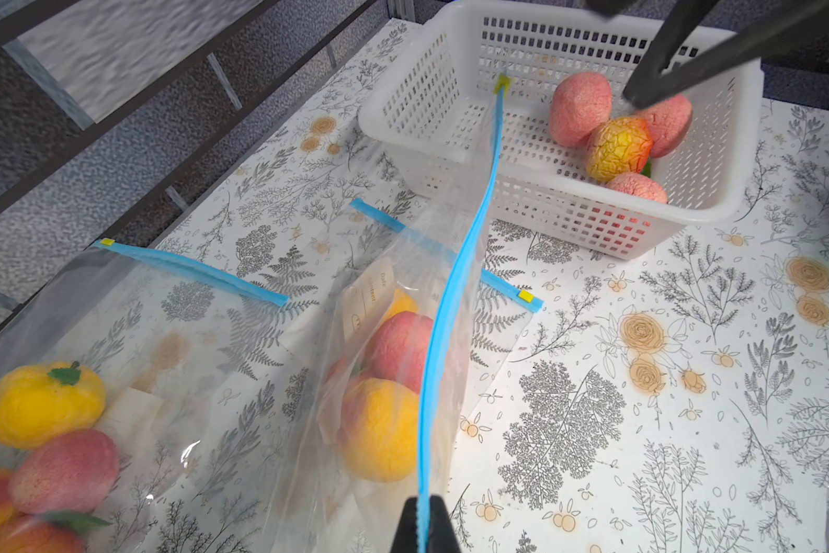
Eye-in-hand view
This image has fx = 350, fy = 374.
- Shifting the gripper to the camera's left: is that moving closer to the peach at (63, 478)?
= yes
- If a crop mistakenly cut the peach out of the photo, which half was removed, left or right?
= left
